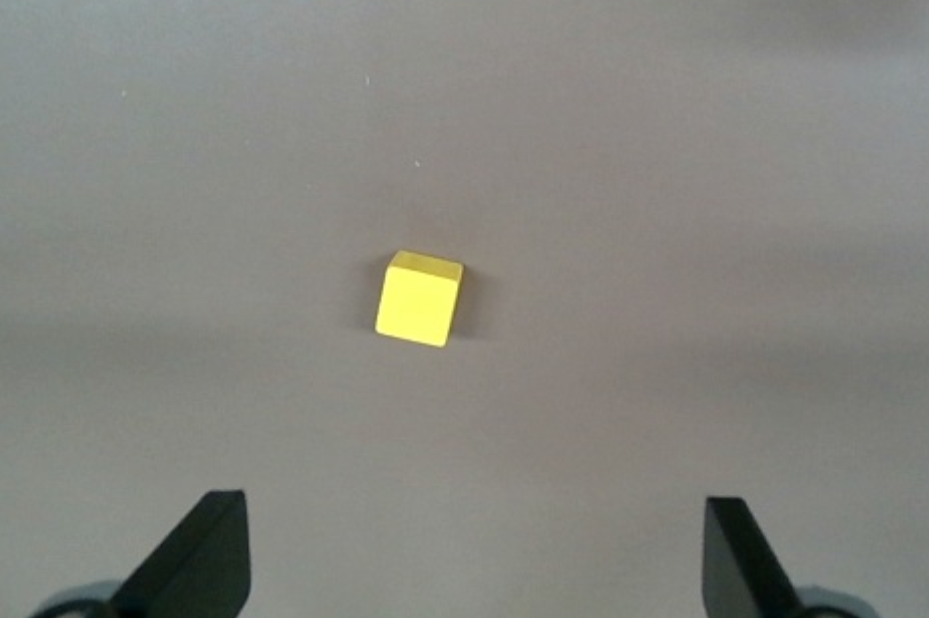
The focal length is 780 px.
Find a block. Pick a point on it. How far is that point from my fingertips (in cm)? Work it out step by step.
Where the fingertips would meet: pixel (483, 516), depth ≈ 16.4 cm
Block: pixel (420, 285), depth ≈ 53.2 cm
Ahead = object depth - fingertip depth = 53.2 - 16.4 = 36.8 cm
Right of the fingertips ≈ -6.7 cm
Down from the fingertips ≈ -2.4 cm
Straight-line distance = √(ahead² + right² + down²) = √(36.8² + (-6.7)² + (-2.4)²) = 37.5 cm
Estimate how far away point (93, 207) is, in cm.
56.6
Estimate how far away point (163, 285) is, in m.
0.580
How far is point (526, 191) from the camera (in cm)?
56.7
